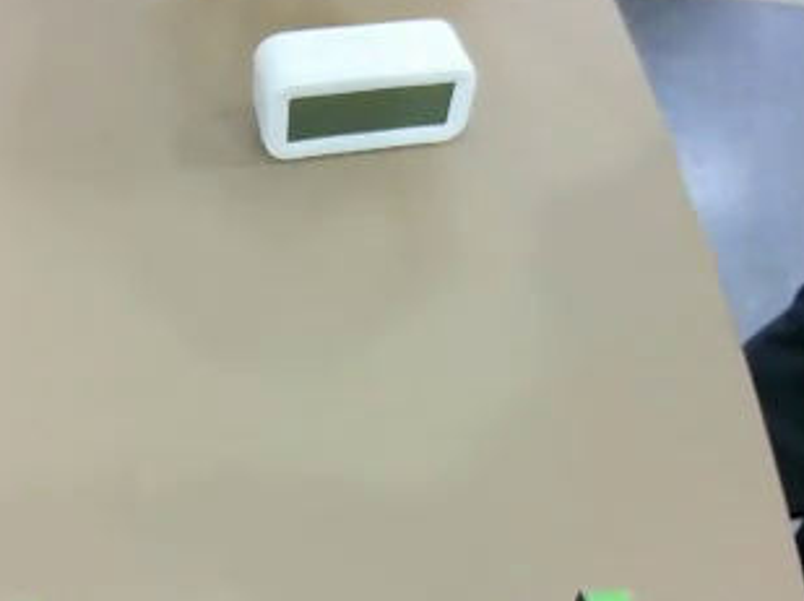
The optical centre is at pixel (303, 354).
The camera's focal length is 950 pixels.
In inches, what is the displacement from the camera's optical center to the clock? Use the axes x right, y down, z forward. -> (1.5, -6.5, 22.3)
